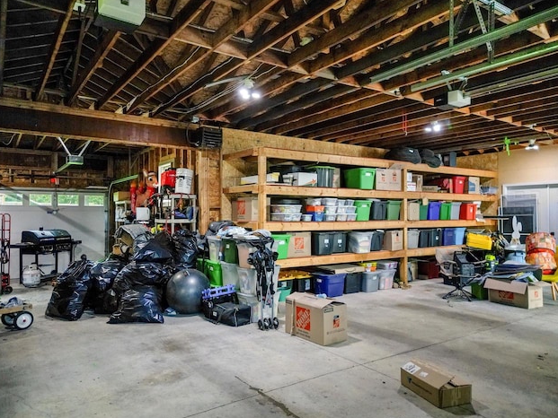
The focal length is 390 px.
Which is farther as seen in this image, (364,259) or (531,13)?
(364,259)

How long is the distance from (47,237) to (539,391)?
8.79 meters

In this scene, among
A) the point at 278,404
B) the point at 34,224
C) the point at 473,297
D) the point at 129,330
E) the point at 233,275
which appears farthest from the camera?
the point at 34,224

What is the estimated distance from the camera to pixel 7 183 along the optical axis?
364 inches

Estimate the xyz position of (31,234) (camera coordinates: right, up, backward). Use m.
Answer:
(-5.26, -0.54, -8.26)

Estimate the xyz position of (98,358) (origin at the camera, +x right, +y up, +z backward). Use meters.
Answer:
(-1.72, -1.42, -3.71)

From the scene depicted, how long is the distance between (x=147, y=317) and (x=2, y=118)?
10.7 feet

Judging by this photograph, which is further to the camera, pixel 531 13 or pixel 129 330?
pixel 129 330

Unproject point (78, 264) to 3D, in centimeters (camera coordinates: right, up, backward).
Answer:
(-277, -76, -539)

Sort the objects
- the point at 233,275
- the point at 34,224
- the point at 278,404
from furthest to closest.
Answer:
the point at 34,224, the point at 233,275, the point at 278,404

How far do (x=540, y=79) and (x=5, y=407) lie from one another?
5.64 metres

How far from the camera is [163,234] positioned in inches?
233

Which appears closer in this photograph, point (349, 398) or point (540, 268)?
point (349, 398)

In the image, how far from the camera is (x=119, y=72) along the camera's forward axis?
500 centimetres

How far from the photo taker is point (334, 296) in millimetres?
6636

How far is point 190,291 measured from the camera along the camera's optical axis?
202 inches

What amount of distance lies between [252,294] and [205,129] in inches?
116

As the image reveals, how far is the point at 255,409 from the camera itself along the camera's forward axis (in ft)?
8.98

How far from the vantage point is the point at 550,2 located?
3.16 metres

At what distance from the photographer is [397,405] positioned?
2.80 m

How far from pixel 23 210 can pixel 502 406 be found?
10312 millimetres

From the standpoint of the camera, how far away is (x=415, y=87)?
171 inches

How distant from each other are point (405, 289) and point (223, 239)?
12.6ft
